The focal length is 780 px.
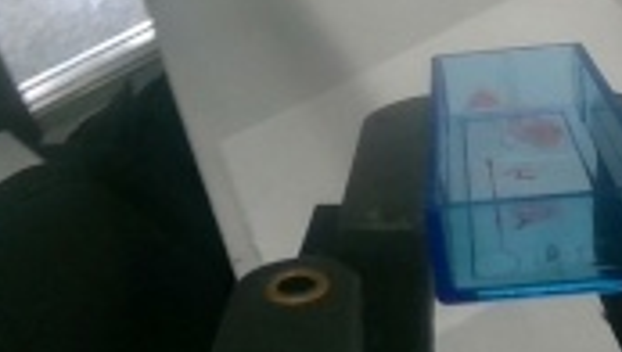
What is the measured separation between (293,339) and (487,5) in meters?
0.238

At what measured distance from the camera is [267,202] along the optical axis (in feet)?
0.865

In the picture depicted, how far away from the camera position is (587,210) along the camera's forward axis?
7.7 centimetres

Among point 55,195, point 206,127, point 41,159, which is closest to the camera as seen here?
point 206,127

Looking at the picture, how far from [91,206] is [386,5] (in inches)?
5.28

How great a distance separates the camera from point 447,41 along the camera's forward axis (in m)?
0.277

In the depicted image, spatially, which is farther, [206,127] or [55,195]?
[55,195]

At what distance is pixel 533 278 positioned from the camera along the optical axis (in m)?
0.078

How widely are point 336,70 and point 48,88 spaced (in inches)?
47.85

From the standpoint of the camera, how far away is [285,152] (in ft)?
0.896

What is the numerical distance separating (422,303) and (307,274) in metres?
0.013

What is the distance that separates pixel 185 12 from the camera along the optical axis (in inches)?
13.26

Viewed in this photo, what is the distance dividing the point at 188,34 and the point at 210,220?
0.294 feet

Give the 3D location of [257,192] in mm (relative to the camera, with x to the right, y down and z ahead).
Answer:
(-17, 5, 268)

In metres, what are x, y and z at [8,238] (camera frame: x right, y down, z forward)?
(-0.104, 0.021, 0.300)

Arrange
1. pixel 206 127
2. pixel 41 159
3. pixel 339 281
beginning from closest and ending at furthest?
pixel 339 281, pixel 206 127, pixel 41 159

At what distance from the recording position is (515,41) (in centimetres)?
26.7

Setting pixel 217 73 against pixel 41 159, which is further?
pixel 41 159

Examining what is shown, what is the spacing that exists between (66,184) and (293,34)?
10.6 cm

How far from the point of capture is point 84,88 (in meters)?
1.384

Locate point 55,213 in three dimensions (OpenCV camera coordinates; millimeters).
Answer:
(-91, 13, 308)

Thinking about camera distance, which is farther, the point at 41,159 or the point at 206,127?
the point at 41,159

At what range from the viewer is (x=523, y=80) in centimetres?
11.9
